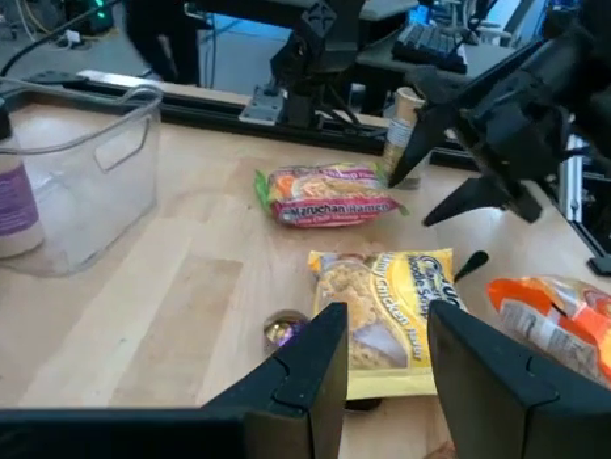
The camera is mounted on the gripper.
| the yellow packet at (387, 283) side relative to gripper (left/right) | right |
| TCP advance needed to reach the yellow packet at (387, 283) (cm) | 17.4 |
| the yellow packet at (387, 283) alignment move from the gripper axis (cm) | 1.9 right, 7.5 down |
